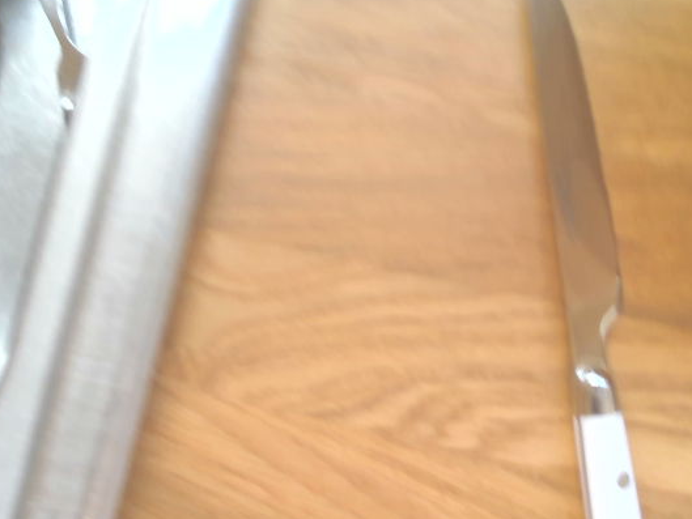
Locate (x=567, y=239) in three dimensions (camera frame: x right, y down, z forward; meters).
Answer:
(0.064, -0.006, 0.231)

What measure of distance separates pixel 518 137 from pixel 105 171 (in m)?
0.12

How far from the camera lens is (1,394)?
22.9cm

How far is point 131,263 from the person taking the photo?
0.746 feet

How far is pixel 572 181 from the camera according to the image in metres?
0.23

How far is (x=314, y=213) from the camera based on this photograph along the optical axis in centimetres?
23.3

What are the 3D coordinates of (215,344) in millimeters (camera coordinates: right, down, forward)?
(-38, 25, 232)

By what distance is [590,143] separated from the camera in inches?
9.14

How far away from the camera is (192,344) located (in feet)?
0.76

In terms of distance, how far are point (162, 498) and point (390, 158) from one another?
11.9cm

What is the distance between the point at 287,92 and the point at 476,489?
0.13m

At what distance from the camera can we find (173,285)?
233mm

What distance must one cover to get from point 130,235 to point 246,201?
3.5cm

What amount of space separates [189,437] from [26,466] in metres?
0.04

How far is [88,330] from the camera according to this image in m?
0.23

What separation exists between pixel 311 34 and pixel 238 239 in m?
0.07

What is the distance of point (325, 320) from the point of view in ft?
0.76

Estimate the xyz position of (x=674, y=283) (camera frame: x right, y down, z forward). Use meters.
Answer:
(0.094, 0.007, 0.229)
